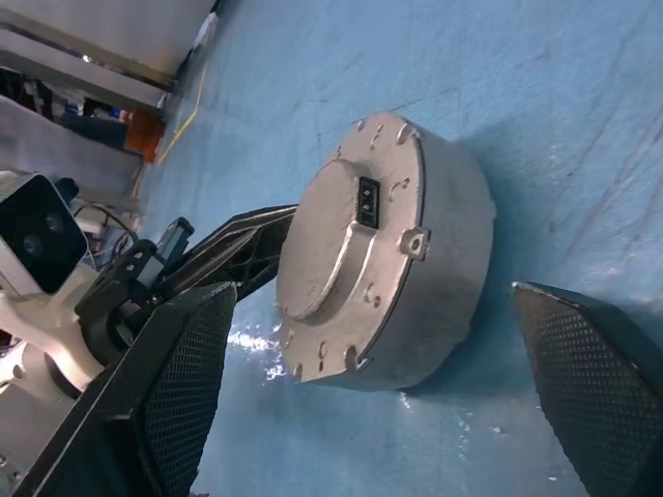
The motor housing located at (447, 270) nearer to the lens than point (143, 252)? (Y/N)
Y.
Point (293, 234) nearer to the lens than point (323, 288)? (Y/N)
N.
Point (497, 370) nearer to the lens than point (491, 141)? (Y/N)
Y.
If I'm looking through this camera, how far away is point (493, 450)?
~119 millimetres.
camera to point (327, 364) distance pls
~123 millimetres.
